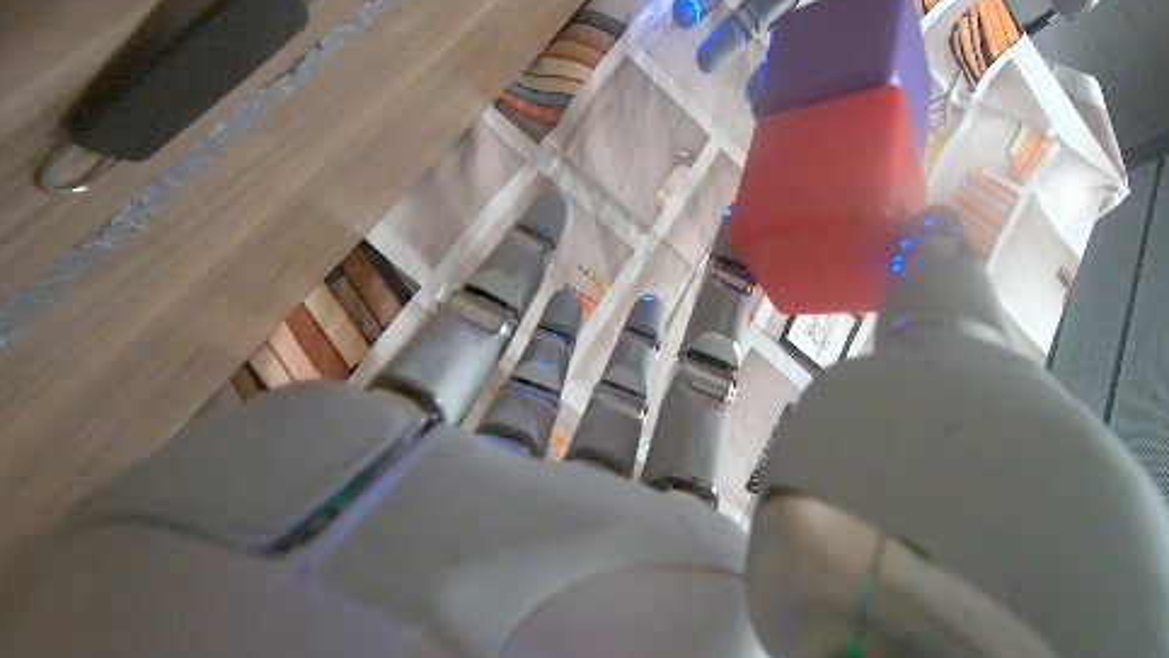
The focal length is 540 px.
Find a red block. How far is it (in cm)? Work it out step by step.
Position in the image: (828, 214)
Edges: (732, 227), (922, 189)
Apparent size = √((922 − 732)² + (227 − 189)²) = 194 px
Actual size ≈ 4.4 cm
Depth = focal length × actual size / apparent size = 540 × 4.4 / 194 = 12.2 cm
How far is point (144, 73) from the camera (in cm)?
18.9
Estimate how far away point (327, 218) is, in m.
0.416
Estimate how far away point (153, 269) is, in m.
0.276
